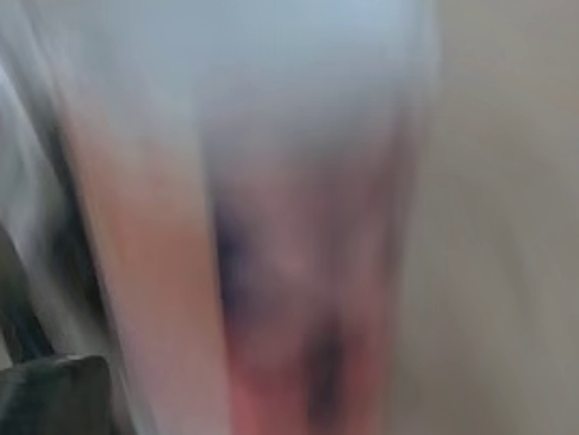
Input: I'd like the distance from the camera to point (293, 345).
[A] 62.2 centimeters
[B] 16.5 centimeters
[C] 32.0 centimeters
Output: B
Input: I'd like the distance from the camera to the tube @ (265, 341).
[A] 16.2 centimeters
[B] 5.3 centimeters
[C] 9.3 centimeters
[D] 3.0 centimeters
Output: A
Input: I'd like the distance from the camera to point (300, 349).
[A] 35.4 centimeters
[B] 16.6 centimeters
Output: B
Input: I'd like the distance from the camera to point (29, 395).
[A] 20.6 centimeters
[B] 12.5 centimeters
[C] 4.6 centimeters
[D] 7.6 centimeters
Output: D
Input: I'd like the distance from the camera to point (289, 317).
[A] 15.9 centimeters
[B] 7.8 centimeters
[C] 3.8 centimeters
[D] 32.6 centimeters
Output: A
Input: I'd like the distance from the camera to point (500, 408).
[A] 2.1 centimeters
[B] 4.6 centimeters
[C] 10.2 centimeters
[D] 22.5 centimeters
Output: D
